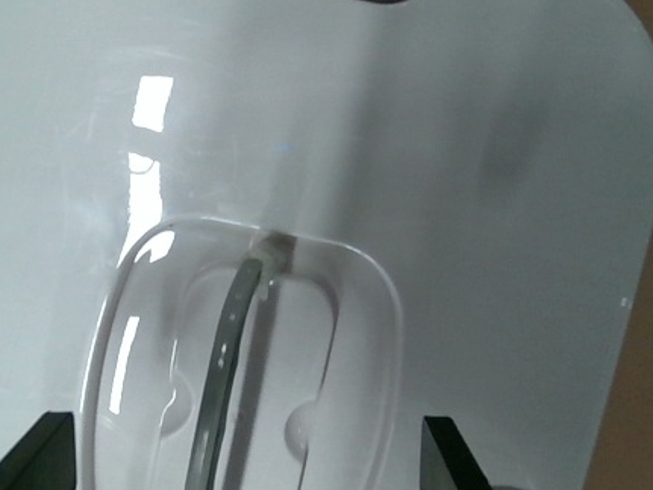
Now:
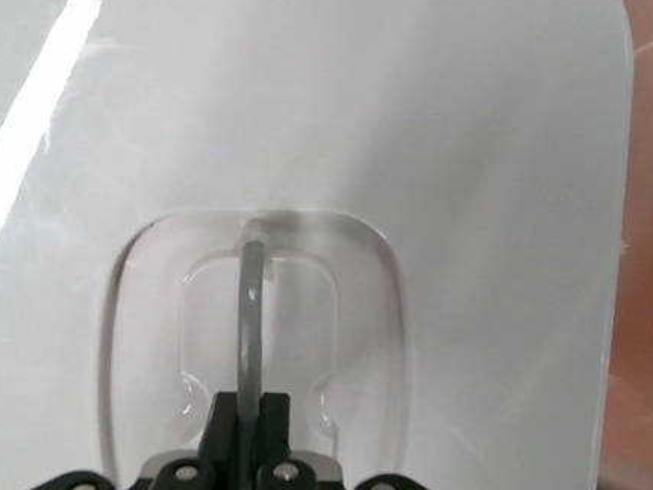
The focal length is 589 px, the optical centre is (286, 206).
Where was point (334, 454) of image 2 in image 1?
out of view
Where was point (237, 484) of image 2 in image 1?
on the gripper
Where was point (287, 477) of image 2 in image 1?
on the gripper
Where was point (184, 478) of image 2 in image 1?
on the gripper
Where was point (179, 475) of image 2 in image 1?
on the gripper
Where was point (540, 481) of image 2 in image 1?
out of view
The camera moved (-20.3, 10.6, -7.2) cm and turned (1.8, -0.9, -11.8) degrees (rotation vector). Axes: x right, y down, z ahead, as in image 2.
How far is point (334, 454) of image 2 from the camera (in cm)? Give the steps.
Same point in image 1: out of view, so can't triangulate
Depth ≈ 18.8 cm
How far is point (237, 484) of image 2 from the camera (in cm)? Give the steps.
Same point in image 1: it moves with the camera, so can't triangulate
Depth ≈ 13.5 cm
